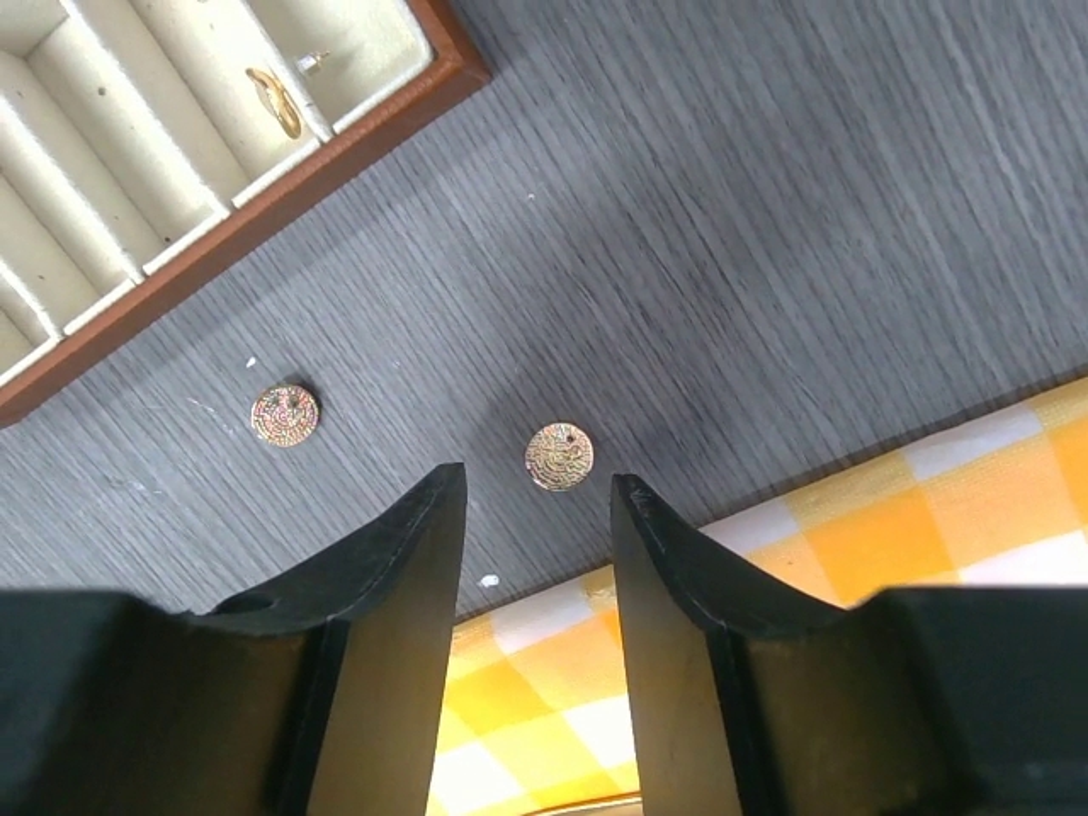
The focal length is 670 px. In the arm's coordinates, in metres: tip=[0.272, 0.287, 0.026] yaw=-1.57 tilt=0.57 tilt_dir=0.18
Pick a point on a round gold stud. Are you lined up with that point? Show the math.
Round gold stud: pixel (561, 449)
Going straight down, the gripper lands at: (539, 470)
Error right in the picture ~ 0.005 m
Error up in the picture ~ 0.006 m
Picture right, in the arm's axes = (cos(yaw), sin(yaw)) = (cos(-1.57), sin(-1.57)) = (0.001, -1.000)
Picture up, in the arm's axes = (-sin(yaw), cos(yaw)) = (1.000, 0.001)
Move = error right * picture right + error up * picture up = 0.005 * (0.001, -1.000) + 0.006 * (1.000, 0.001) = (0.006, -0.005) m
Target = tip + move = (0.272, 0.287) + (0.006, -0.005) = (0.278, 0.282) m
Length of the move = sqrt(0.006**2 + (-0.005)**2) = 0.008 m
Lined up (within 0.02 m)? 0.008 < 0.02, so yes
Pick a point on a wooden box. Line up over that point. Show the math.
Wooden box: pixel (172, 128)
Going straight down, the gripper lands at: (539, 470)
Error right in the picture ~ -0.067 m
Error up in the picture ~ 0.074 m
Picture right, in the arm's axes = (cos(yaw), sin(yaw)) = (cos(-1.57), sin(-1.57)) = (0.001, -1.000)
Picture up, in the arm's axes = (-sin(yaw), cos(yaw)) = (1.000, 0.001)
Move = error right * picture right + error up * picture up = -0.067 * (0.001, -1.000) + 0.074 * (1.000, 0.001) = (0.074, 0.067) m
Target = tip + move = (0.272, 0.287) + (0.074, 0.067) = (0.346, 0.354) m
Length of the move = sqrt(0.074**2 + 0.067**2) = 0.100 m
Lined up before the move (within 0.02 m)? 0.100 >= 0.02, so no
